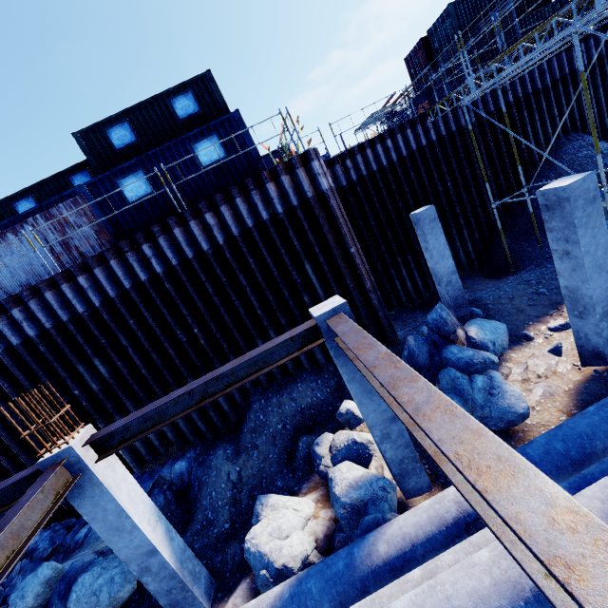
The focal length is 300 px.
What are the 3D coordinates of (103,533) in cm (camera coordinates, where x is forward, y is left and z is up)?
(524, 346, -395)

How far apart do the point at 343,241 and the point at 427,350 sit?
4.12m

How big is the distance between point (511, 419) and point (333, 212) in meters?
6.99

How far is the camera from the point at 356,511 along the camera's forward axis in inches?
231

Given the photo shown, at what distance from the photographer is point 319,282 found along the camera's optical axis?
984 centimetres

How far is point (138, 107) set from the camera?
12289 millimetres

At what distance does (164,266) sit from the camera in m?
9.03

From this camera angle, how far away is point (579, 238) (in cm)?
560

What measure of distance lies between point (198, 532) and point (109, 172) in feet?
37.2

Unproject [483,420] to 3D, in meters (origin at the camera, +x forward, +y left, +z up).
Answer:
(6.89, -4.06, -2.64)

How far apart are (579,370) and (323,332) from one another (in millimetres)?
6202

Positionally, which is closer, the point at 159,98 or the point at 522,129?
the point at 159,98

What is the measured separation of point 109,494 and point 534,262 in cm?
1578

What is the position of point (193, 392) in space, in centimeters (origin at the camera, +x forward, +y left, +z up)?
(529, 193, -155)

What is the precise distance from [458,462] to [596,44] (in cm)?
2151

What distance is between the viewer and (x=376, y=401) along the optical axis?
5586 mm

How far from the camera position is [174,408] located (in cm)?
529

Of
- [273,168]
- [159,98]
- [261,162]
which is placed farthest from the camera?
[159,98]

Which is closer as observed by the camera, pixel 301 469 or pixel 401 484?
pixel 401 484

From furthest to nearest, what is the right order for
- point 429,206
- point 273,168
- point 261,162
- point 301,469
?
point 261,162 → point 429,206 → point 273,168 → point 301,469

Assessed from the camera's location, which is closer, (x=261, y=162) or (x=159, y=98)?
(x=261, y=162)

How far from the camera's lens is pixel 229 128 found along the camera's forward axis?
1073 centimetres

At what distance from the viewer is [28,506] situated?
4.15 meters
